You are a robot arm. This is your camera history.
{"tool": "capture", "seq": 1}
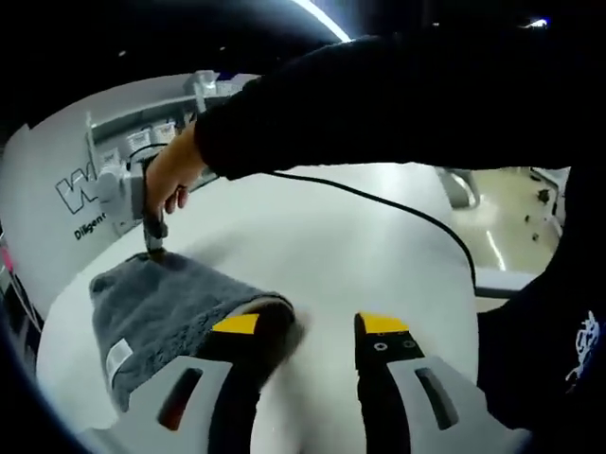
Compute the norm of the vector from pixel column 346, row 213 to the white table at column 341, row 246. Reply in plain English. As the crow flies, pixel column 346, row 213 to the white table at column 341, row 246 is 8.4 cm.
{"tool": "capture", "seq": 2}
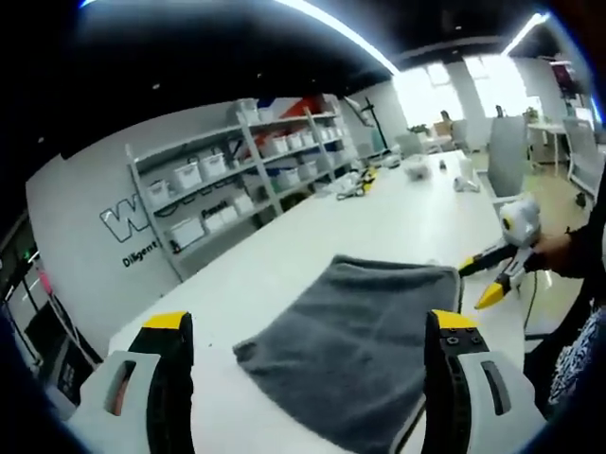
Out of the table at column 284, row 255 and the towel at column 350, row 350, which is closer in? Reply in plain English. Looking at the table at column 284, row 255 and the towel at column 350, row 350, what sits nearer the lens is the towel.
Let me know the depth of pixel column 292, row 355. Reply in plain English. The camera's distance to pixel column 292, row 355 comes out to 29.3 cm.
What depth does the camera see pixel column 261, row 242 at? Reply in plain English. Pixel column 261, row 242 lies at roughly 96.2 cm from the camera.
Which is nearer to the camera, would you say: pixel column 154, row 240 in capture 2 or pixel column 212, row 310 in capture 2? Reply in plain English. When pixel column 154, row 240 in capture 2 and pixel column 212, row 310 in capture 2 are compared by distance to the camera, the closer is pixel column 212, row 310 in capture 2.
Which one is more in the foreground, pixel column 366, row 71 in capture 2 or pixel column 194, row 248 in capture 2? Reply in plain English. For pixel column 366, row 71 in capture 2 versus pixel column 194, row 248 in capture 2, closer to the camera is pixel column 194, row 248 in capture 2.
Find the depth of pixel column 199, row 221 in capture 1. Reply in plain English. The z-distance from the camera to pixel column 199, row 221 in capture 1 is 45.7 cm.
